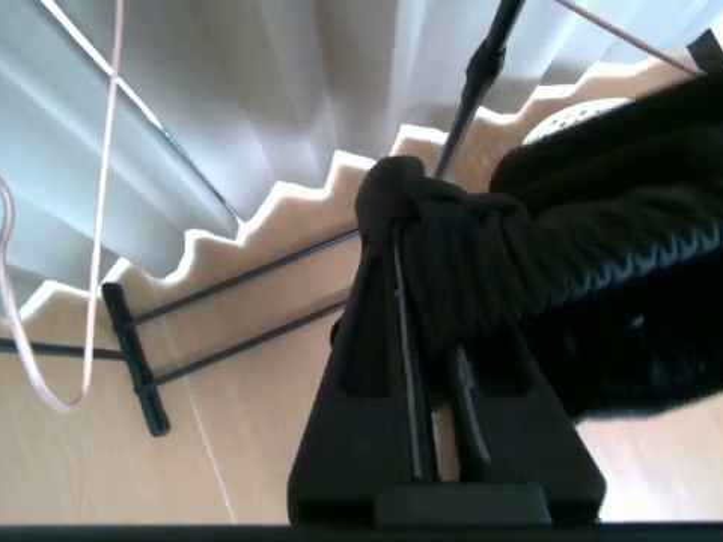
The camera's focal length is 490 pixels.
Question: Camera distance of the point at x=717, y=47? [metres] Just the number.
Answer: 1.34

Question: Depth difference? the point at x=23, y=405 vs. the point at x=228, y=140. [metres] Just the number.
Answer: 0.29

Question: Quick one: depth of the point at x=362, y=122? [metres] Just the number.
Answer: 1.09

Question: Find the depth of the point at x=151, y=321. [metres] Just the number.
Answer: 1.27

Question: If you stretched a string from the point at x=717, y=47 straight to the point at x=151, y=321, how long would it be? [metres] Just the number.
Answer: 1.70

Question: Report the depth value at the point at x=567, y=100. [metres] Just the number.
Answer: 1.38

